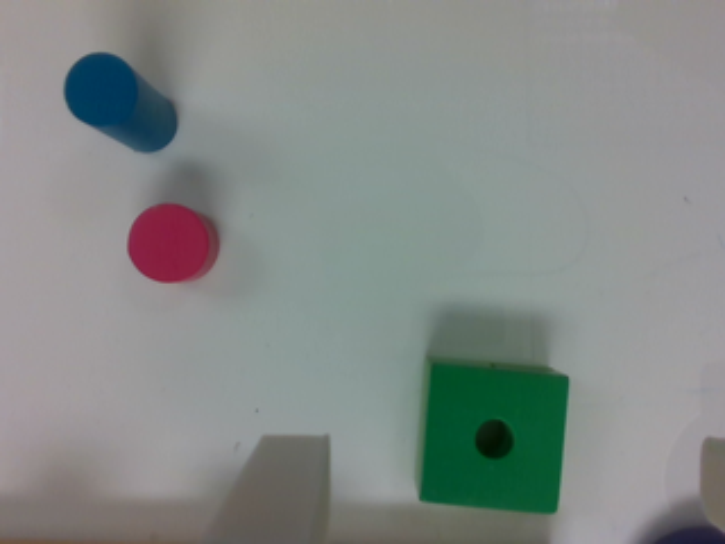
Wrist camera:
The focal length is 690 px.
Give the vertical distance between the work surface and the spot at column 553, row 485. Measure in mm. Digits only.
29
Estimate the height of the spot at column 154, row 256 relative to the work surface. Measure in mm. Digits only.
24
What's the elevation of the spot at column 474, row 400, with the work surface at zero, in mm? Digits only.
30
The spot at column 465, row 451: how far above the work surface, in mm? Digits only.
30
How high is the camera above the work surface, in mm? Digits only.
331
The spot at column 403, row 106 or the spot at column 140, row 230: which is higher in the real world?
spot at column 140, row 230
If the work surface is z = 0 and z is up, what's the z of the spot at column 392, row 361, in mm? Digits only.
0
